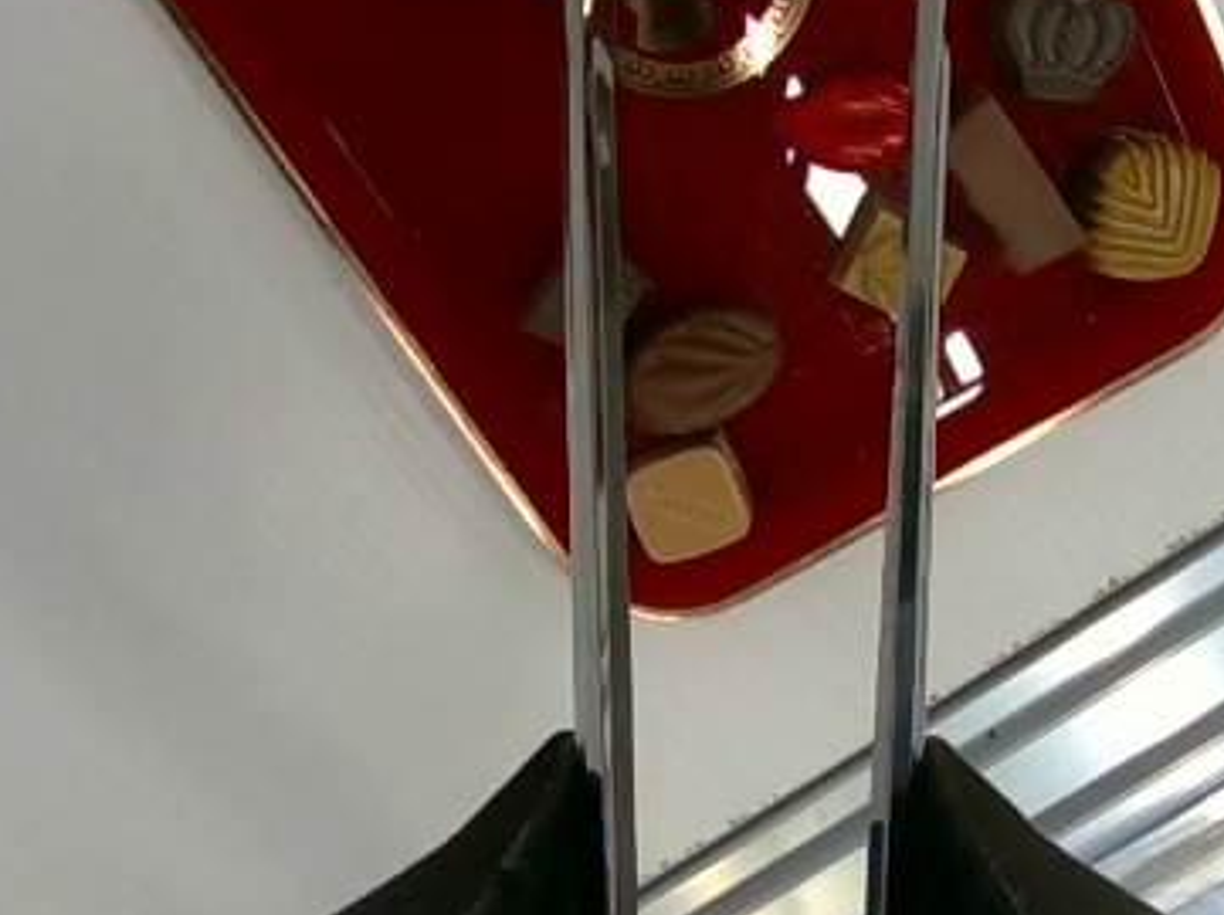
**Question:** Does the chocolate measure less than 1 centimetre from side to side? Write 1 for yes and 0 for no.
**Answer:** 0

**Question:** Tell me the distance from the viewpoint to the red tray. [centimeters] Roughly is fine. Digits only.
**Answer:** 26

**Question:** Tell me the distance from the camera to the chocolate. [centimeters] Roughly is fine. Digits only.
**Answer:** 27

